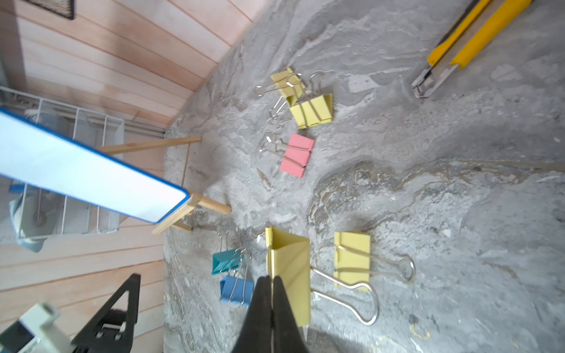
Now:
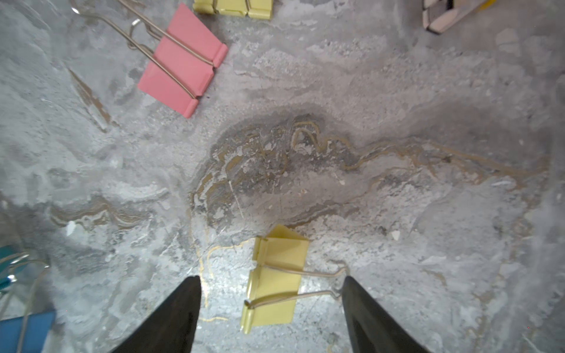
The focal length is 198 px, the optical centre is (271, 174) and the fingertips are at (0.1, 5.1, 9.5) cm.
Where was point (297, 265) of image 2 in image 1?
[364, 250]
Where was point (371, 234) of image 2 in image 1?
[424, 233]
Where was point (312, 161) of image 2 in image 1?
[369, 188]
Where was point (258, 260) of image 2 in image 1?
[337, 244]
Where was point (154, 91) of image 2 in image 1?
[285, 169]
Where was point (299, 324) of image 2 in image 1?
[383, 304]
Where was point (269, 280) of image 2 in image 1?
[346, 258]
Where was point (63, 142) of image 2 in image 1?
[255, 198]
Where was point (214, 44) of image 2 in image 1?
[308, 141]
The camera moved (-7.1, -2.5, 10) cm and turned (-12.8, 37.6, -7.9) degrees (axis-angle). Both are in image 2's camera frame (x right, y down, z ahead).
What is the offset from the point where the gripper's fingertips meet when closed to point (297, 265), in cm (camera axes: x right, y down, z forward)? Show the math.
In image 1: (364, 250)
Lens distortion: small
Without the rotation = (364, 250) rotated by (12.8, -37.6, 7.9) degrees = (219, 200)
Shift in x = 219 - 297 = -78 px
Pixels from centre = 219 - 271 = -52 px
Depth = (focal length * move right - pixels from centre * move ahead) / shift = (198 * (-7.1) - (-52) * 10) / (-78) = (-1405.8 - (-520)) / (-78) = -885.8 / (-78) = 11.4 cm
Right of the camera ~ 1.5 cm
Down from the camera ~ 4.9 cm
From the fingertips = (right, down, depth) - fingertips = (1.5, 4.9, 11.4) - (0.1, 5.1, 9.5) = (1.4, -0.2, 1.9) cm
Between the fingers? no
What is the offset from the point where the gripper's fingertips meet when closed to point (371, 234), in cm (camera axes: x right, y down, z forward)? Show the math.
In image 1: (424, 233)
Lens distortion: small
Without the rotation = (424, 233) rotated by (12.8, -37.6, 7.9) degrees = (265, 187)
Shift in x = 265 - 371 = -106 px
Pixels from centre = 265 - 271 = -6 px
Depth = (focal length * move right - pixels from centre * move ahead) / shift = (198 * (-7.1) - (-6) * 10) / (-106) = (-1405.8 - (-60)) / (-106) = -1345.8 / (-106) = 12.7 cm
Right of the camera ~ 6.5 cm
Down from the camera ~ 3.6 cm
From the fingertips = (right, down, depth) - fingertips = (6.5, 3.6, 12.7) - (0.1, 5.1, 9.5) = (6.4, -1.5, 3.2) cm
Between the fingers? no
